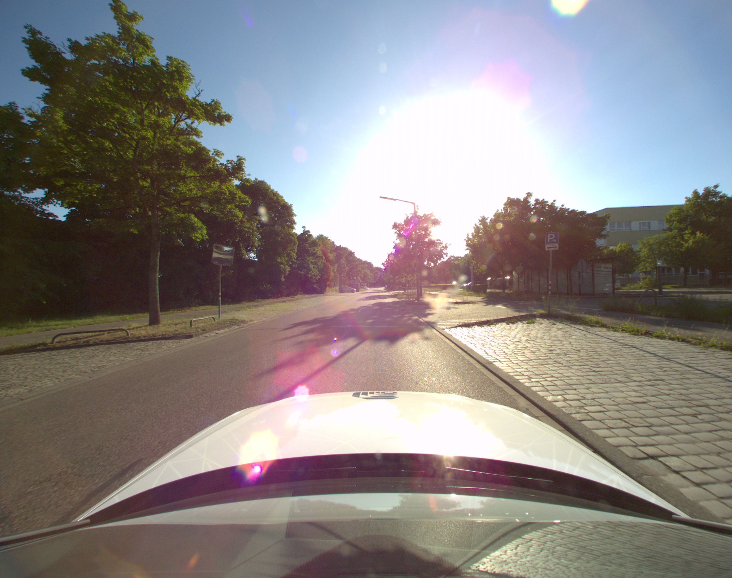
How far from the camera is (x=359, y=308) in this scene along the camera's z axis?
18.2m

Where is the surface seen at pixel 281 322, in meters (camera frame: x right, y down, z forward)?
(-4.07, 1.59, 12.52)

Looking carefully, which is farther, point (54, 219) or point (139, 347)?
point (54, 219)

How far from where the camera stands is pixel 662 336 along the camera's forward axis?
6613 mm

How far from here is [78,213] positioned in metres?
15.3

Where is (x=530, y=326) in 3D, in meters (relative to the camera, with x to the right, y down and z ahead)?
(5.17, 1.25, 8.88)

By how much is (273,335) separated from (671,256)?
169ft

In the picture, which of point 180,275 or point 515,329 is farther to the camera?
point 180,275

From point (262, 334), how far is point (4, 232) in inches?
469

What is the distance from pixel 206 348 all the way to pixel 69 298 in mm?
13410

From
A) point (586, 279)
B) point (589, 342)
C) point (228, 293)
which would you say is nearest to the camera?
point (589, 342)

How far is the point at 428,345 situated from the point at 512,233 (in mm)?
23621

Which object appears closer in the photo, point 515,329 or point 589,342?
point 589,342

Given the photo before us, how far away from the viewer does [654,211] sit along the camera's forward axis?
5858cm

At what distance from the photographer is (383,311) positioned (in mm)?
16007

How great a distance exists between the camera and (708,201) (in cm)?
3822

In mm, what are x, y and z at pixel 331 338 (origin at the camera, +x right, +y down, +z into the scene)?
(-1142, 1465, 7891)

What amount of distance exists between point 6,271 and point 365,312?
1485 cm

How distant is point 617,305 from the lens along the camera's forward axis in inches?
429

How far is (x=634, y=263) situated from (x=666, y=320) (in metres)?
35.5

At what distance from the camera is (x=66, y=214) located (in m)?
14.6

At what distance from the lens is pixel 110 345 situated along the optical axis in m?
7.86

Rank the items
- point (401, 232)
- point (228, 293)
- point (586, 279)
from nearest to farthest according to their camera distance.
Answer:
point (586, 279)
point (228, 293)
point (401, 232)
